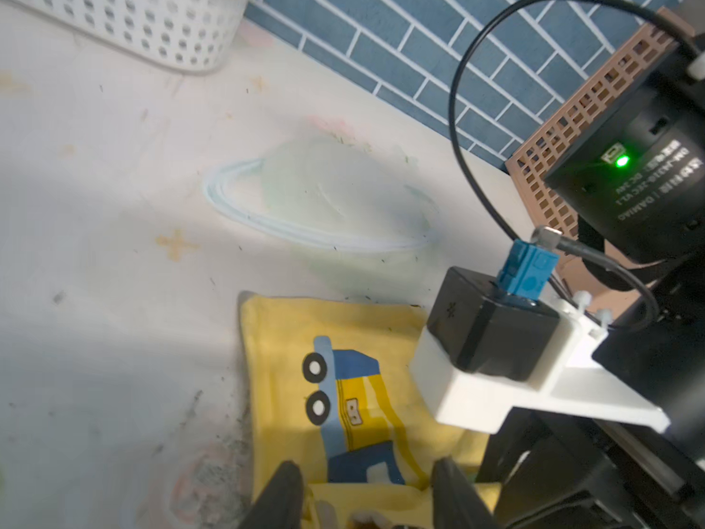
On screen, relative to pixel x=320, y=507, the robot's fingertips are higher.
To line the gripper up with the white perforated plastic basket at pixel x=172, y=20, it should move 0.144 m left and 0.141 m up.
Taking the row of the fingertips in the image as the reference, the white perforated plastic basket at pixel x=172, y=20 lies above it.
